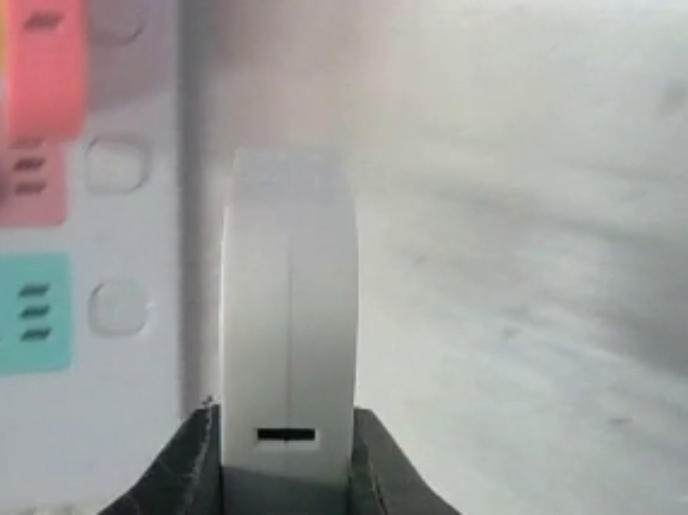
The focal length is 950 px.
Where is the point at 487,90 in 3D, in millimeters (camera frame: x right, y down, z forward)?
(32, -37, 218)

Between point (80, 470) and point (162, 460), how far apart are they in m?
0.170

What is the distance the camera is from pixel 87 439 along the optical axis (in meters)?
0.271

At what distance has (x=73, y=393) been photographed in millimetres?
268

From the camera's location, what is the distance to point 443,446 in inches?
9.26

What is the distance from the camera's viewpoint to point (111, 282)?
0.269 meters

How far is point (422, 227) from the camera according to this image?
233 millimetres

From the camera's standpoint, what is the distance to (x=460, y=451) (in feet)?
0.761

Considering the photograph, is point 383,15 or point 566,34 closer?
point 566,34

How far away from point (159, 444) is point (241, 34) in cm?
12.2

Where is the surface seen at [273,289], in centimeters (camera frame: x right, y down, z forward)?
(-0.9, 0.4, 11.5)

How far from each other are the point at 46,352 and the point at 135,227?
0.044m

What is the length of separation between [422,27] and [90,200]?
0.103 m

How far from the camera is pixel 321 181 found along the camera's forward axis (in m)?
0.130

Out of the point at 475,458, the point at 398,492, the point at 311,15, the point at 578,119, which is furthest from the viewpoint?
the point at 311,15

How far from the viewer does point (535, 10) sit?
0.208 metres

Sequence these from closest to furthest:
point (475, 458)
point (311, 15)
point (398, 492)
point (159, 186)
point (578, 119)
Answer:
point (398, 492)
point (578, 119)
point (475, 458)
point (311, 15)
point (159, 186)

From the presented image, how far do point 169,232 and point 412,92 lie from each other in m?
0.085

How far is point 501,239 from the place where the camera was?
0.720 feet

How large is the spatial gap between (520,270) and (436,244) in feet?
0.077

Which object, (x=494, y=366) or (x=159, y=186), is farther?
(x=159, y=186)

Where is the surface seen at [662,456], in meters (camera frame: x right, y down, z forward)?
(0.066, 0.041, 0.198)
